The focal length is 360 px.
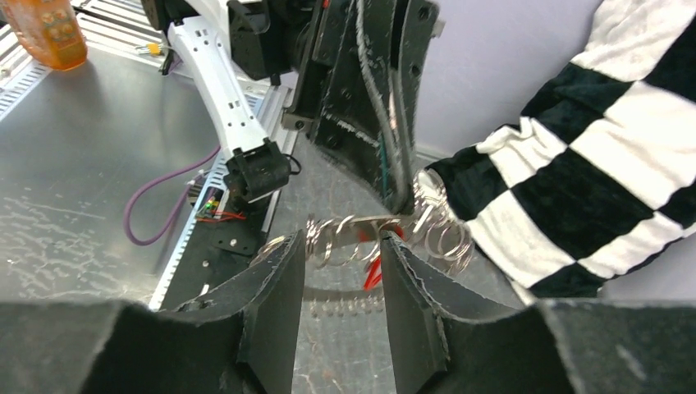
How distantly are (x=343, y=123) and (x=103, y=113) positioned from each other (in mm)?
620

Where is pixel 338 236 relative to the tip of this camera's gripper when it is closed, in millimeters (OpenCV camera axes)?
(-2, 2, 28)

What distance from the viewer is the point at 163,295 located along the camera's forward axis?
0.506 meters

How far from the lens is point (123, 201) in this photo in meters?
0.562

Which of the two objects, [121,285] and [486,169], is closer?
[121,285]

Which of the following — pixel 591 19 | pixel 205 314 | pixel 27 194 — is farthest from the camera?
pixel 591 19

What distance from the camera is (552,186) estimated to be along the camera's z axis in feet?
1.911

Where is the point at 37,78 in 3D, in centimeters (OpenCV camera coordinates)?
(-55.8, -21.7, 63.6)

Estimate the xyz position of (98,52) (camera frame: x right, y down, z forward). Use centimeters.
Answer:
(-49.8, -29.3, 70.5)

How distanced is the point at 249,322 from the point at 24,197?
0.652 m

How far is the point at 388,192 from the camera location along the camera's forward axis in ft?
0.580

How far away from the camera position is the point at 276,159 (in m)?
0.516

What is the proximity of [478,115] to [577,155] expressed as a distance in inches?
10.40

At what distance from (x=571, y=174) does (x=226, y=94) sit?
0.539 m

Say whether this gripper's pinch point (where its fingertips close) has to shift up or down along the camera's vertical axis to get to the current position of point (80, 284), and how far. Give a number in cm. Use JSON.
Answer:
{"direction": "down", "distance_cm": 10.2}

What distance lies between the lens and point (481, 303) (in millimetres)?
75

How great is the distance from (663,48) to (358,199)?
0.508 meters

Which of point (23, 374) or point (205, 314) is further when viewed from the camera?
point (205, 314)

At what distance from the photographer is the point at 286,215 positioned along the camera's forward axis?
63.3 cm

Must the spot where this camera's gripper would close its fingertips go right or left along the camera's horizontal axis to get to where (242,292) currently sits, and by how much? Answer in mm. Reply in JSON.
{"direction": "left", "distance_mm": 23}

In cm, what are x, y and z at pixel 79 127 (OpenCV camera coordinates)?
(-46.2, -12.2, 60.8)

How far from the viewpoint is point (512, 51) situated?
0.660 meters

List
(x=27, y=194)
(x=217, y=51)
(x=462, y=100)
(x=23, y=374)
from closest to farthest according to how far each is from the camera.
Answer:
(x=23, y=374), (x=217, y=51), (x=27, y=194), (x=462, y=100)

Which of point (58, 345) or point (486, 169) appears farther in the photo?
point (486, 169)

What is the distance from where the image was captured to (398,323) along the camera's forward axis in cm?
9.8

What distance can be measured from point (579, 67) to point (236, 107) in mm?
567

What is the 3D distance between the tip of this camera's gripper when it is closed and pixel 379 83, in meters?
0.085
